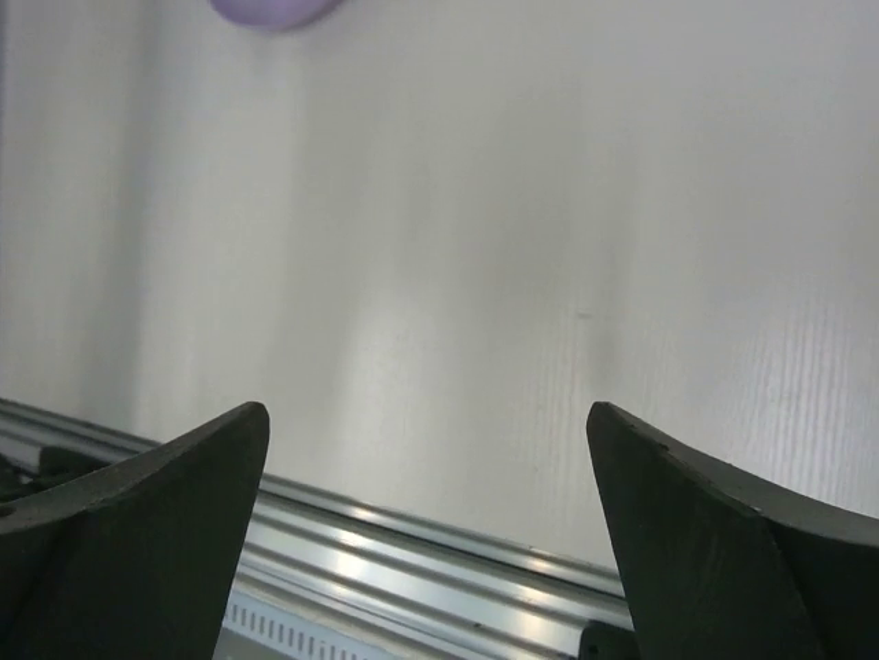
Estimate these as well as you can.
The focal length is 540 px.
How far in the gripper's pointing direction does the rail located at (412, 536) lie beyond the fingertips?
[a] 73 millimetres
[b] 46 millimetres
[a]

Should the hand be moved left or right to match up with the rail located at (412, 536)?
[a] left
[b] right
[a]

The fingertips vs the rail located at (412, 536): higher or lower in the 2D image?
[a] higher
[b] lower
[a]

